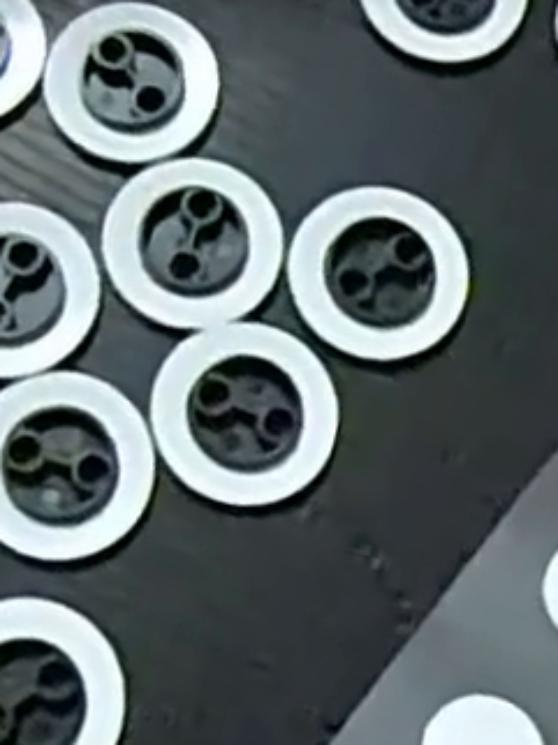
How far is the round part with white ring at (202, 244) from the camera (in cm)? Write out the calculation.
Endpoints: (99, 244), (284, 244)
Real size ≈ 3.0 cm
Size in pixels = 284 - 99 = 185 px
Focal length ≈ 1590 px
Distance from the camera = focal length * real size / size in pixels = 1590 * 3.0 / 185 = 25.8 cm
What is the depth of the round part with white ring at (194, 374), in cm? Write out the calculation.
Endpoints: (149, 415), (339, 415)
Real size ≈ 2.9 cm
Size in pixels = 339 - 149 = 190 px
Distance from the camera = focal length * real size / size in pixels = 1590 * 2.9 / 190 = 24.3 cm
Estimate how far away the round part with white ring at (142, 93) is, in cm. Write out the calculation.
Endpoints: (42, 83), (220, 83)
Real size ≈ 2.9 cm
Size in pixels = 220 - 42 = 178 px
Distance from the camera = focal length * real size / size in pixels = 1590 * 2.9 / 178 = 25.9 cm
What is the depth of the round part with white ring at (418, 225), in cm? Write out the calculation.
Endpoints: (287, 274), (470, 274)
Real size ≈ 2.9 cm
Size in pixels = 470 - 287 = 183 px
Distance from the camera = focal length * real size / size in pixels = 1590 * 2.9 / 183 = 25.2 cm
